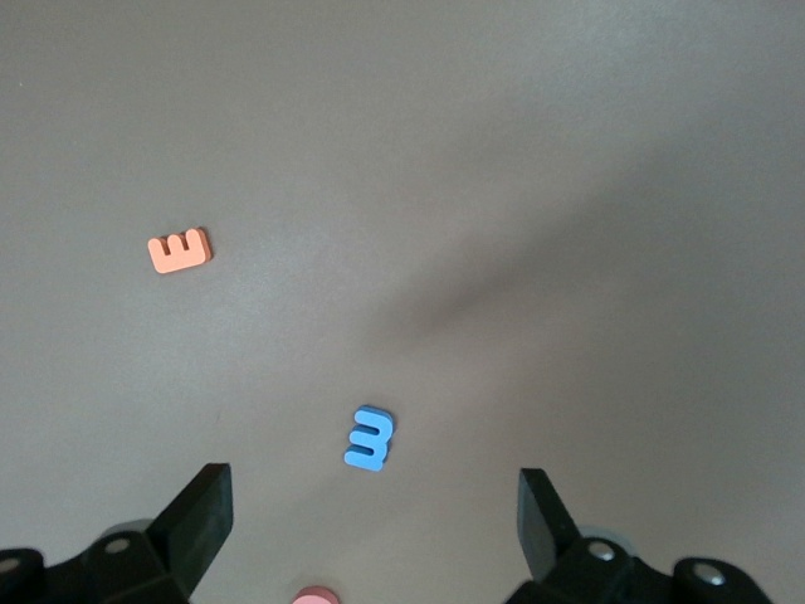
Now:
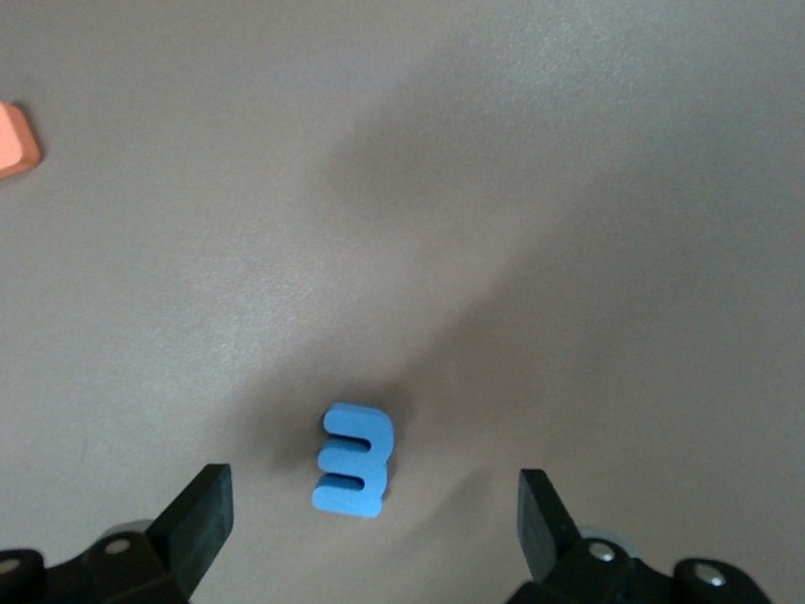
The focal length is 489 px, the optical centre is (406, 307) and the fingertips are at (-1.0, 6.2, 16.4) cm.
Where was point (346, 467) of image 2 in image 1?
[364, 442]
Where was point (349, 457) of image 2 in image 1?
[366, 437]
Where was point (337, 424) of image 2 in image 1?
[361, 418]
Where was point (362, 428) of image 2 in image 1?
[375, 422]
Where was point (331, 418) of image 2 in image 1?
[358, 415]
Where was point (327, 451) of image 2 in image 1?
[355, 432]
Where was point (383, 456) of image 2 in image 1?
[385, 438]
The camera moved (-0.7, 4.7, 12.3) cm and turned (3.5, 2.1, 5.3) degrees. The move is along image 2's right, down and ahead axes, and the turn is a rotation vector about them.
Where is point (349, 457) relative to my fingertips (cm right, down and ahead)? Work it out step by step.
In image 1: (366, 437)
Lens distortion: small, but the point shifts too little to triangulate reliably
Estimated depth: about 16.5 cm
Right of the camera = (x - centre x) * depth / focal length = (349 - 406) * 16.5 / 489 = -1.9 cm
Down from the camera = (y - centre y) * depth / focal length = (457 - 307) * 16.5 / 489 = 5.1 cm
From the fingertips = (right, down, depth) - fingertips = (-1.9, 5.1, 16.5) - (-1.0, 6.2, 16.4) = (-0.9, -1.1, 0.1) cm
Would closing now pinch that exact spot? maybe
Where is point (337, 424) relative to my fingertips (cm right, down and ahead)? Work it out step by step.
In image 1: (361, 418)
Lens distortion: small
Without the rotation = (361, 418) rotated by (-3.5, -2.1, -5.3) degrees = (354, 455)
Shift in y = 455 - 424 = 31 px
Pixels from centre = 455 - 307 = 148 px
Depth = (focal length * move down - pixels from centre * move ahead) / shift = (489 * 4.7 - 148 * 12.3) / 31 = (2298.3 - 1820.4) / 31 = 477.9 / 31 = 15.4 cm
Right of the camera = (x - centre x) * depth / focal length = (337 - 406) * 15.4 / 489 = -2.2 cm
Down from the camera = (y - centre y) * depth / focal length = (424 - 307) * 15.4 / 489 = 3.7 cm
From the fingertips = (right, down, depth) - fingertips = (-2.2, 3.7, 15.4) - (-1.0, 6.2, 16.4) = (-1.2, -2.5, -1.0) cm
Would closing now pinch that exact spot? no
